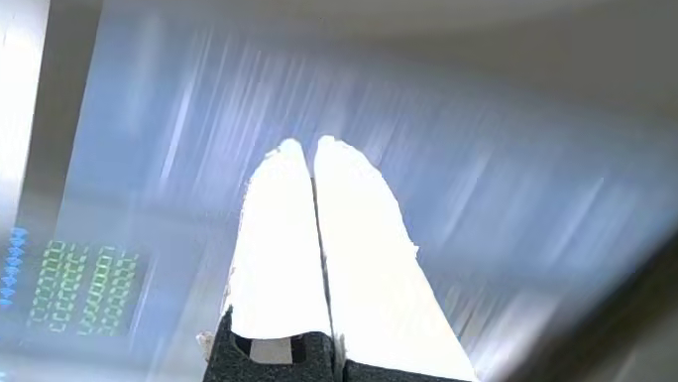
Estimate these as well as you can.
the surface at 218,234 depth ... 284 mm
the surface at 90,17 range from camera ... 202 mm
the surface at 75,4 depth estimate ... 198 mm
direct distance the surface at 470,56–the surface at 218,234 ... 130 mm
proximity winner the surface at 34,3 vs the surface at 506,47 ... the surface at 34,3
